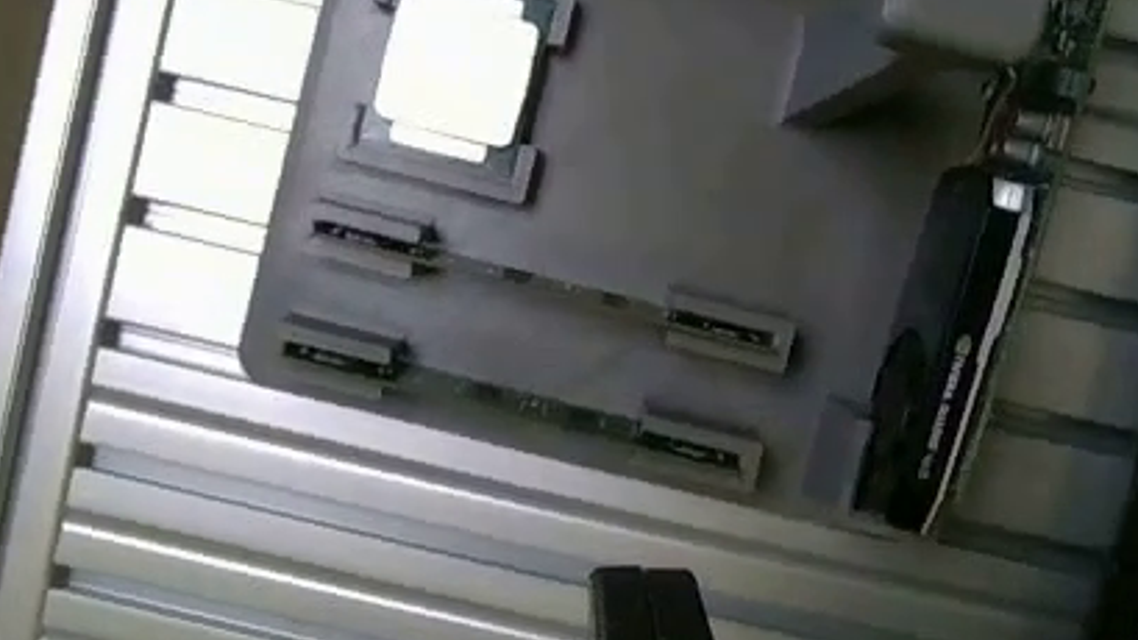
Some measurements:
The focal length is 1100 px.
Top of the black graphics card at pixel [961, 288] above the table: 8 centimeters.
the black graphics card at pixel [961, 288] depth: 26 centimeters.
